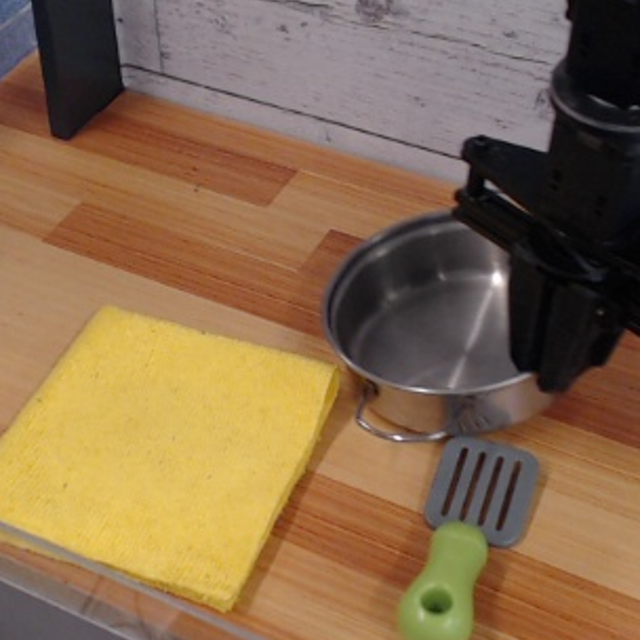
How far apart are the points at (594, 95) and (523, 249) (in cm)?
6.2
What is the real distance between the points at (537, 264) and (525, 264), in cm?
0.4
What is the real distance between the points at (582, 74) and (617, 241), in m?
0.053
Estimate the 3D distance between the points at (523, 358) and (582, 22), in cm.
12.3
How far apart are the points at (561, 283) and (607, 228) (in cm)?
3.8
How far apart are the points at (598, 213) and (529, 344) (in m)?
0.064
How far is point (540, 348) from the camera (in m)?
0.428
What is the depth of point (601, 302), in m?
0.382
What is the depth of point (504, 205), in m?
0.417
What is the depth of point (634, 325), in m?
0.388
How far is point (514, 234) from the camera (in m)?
0.401
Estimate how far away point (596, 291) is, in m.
0.383
